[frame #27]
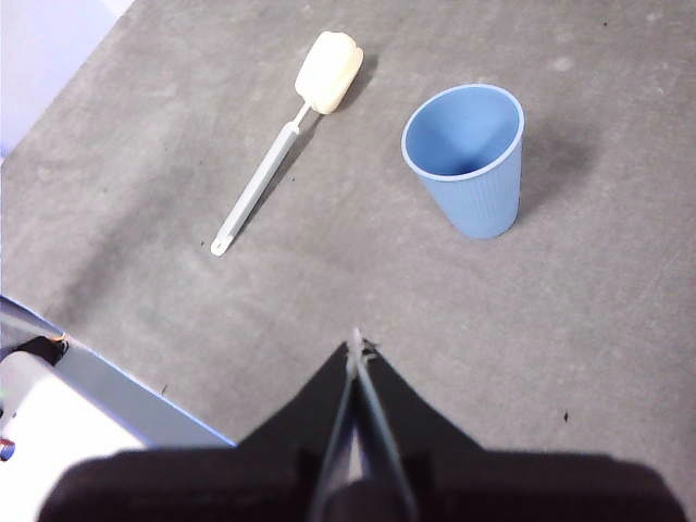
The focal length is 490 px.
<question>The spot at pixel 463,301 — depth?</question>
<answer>398 millimeters</answer>
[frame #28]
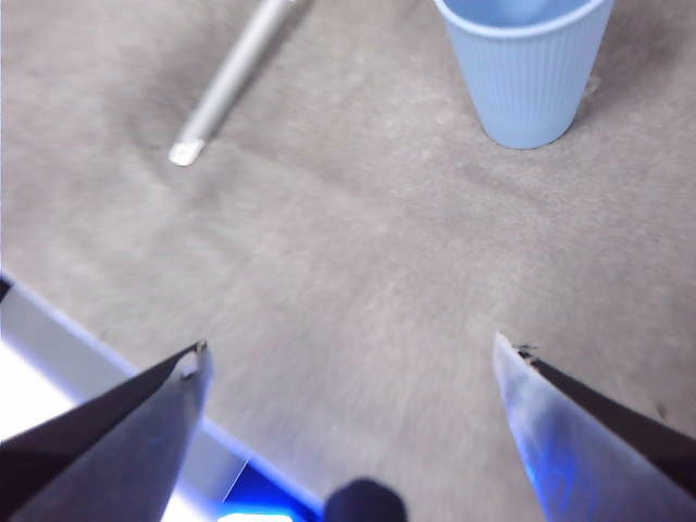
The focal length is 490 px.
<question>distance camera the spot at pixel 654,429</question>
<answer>68 millimeters</answer>
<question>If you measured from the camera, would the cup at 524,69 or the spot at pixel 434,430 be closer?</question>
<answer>the cup at 524,69</answer>
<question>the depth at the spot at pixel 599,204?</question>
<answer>278 millimeters</answer>
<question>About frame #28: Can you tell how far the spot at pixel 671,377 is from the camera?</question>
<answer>239 millimeters</answer>
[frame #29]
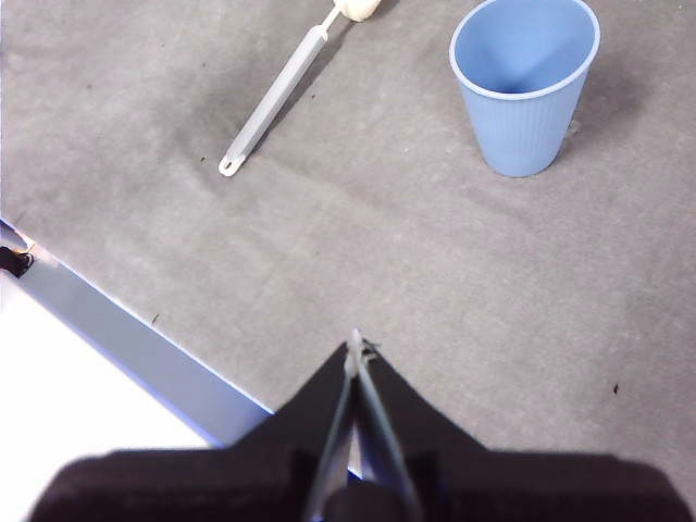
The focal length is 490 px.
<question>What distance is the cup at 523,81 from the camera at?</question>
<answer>347 millimeters</answer>
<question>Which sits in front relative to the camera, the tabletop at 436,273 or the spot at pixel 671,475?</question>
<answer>the spot at pixel 671,475</answer>
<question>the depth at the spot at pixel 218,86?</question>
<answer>501 millimeters</answer>
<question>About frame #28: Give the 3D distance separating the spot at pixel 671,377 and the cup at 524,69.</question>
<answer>164 millimeters</answer>
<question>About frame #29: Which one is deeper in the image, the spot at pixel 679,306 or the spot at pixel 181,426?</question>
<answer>the spot at pixel 181,426</answer>
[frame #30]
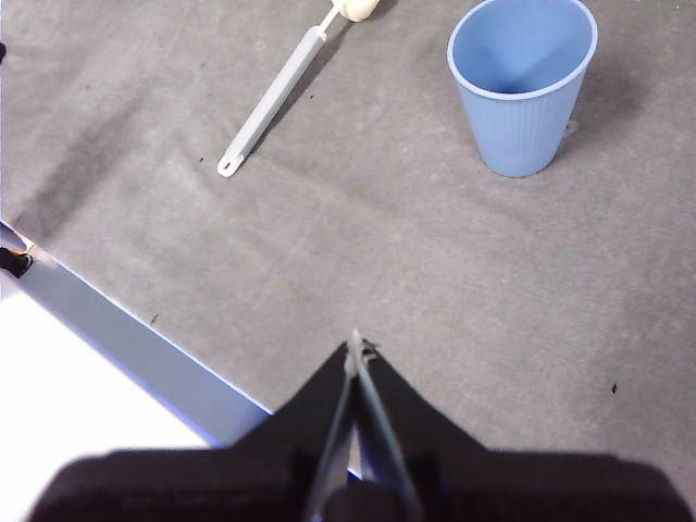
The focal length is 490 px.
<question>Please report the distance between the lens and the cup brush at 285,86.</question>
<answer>454 millimeters</answer>
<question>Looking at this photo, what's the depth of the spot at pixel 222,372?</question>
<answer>381 millimeters</answer>
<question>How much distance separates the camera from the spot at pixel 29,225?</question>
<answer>499 millimeters</answer>
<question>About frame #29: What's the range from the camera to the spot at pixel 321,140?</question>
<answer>439 millimeters</answer>
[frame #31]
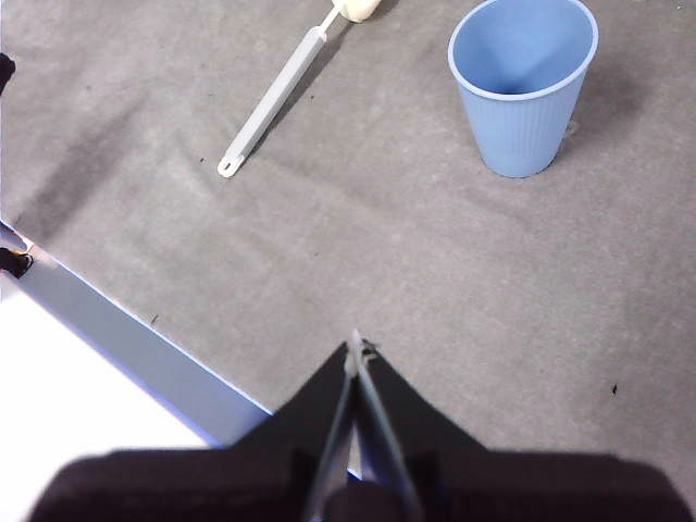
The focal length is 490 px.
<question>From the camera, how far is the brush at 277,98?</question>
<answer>452 millimeters</answer>
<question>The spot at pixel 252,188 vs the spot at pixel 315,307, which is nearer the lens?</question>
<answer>the spot at pixel 315,307</answer>
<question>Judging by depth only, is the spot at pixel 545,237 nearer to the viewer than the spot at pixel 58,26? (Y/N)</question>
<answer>Y</answer>
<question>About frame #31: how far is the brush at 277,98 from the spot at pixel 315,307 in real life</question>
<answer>203 millimeters</answer>
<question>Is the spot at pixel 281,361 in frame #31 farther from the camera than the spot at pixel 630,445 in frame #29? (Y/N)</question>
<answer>Y</answer>
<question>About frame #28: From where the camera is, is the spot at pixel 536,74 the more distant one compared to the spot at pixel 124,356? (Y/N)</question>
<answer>N</answer>
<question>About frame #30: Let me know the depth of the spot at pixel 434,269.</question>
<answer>367 millimeters</answer>
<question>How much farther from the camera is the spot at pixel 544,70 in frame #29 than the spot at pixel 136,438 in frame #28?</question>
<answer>261 millimeters</answer>
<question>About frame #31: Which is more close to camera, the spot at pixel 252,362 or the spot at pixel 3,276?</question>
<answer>the spot at pixel 252,362</answer>
